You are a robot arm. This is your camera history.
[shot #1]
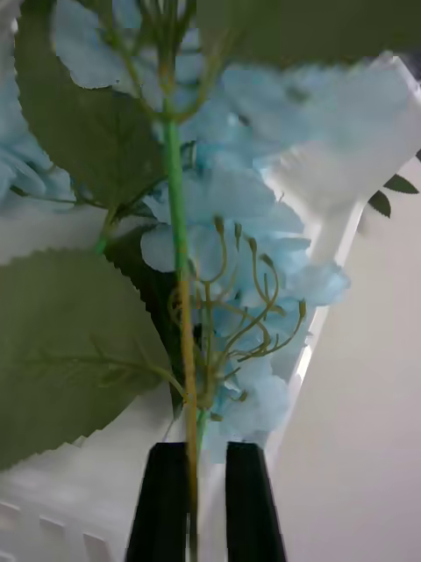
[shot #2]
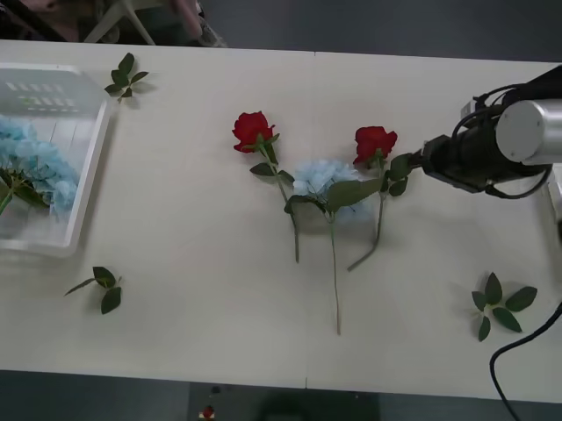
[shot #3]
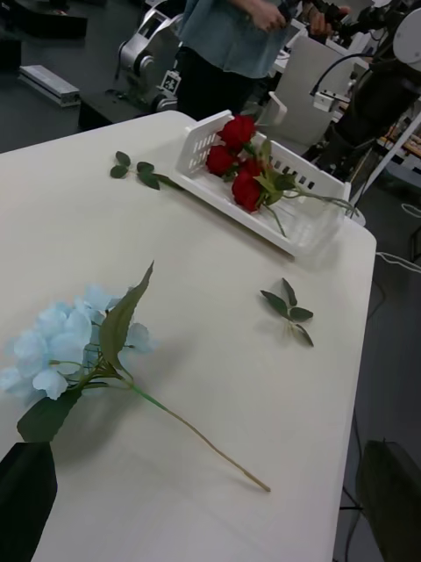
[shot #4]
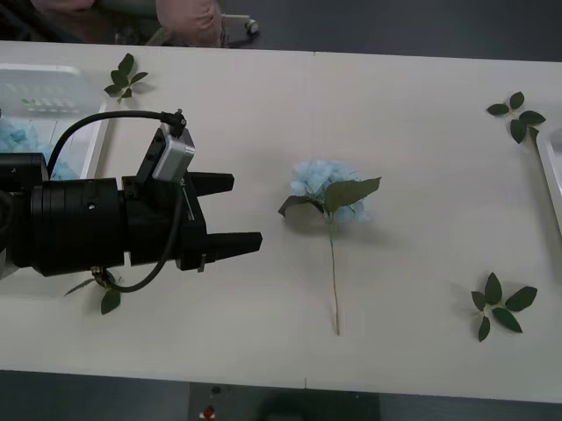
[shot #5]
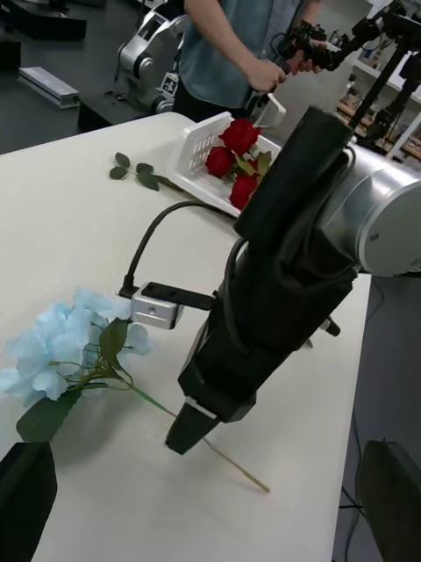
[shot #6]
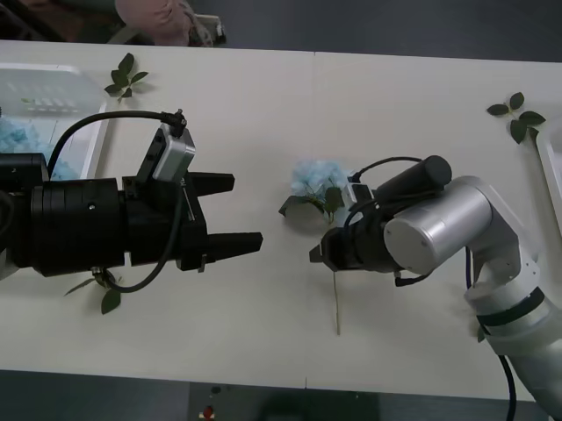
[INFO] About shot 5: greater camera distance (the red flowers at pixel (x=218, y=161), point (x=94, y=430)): The red flowers at pixel (x=218, y=161).
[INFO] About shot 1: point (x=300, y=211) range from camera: 12.8 inches.
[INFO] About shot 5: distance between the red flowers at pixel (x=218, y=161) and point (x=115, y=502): 27.3 inches.
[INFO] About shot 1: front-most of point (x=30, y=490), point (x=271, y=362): Point (x=30, y=490).
